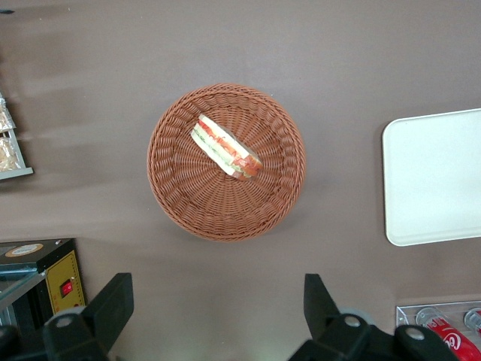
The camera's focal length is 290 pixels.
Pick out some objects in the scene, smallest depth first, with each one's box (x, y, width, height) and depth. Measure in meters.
wrapped sandwich: [191, 114, 72, 66], 0.464 m
black and yellow machine: [0, 238, 86, 97], 0.513 m
wrapped sandwich: [0, 94, 14, 38], 0.549 m
gray rack: [0, 93, 33, 87], 0.554 m
wrapped sandwich: [0, 137, 20, 34], 0.559 m
white tray: [383, 109, 98, 137], 0.589 m
brown wicker basket: [147, 83, 159, 158], 0.597 m
red soda bottle: [416, 307, 65, 54], 0.631 m

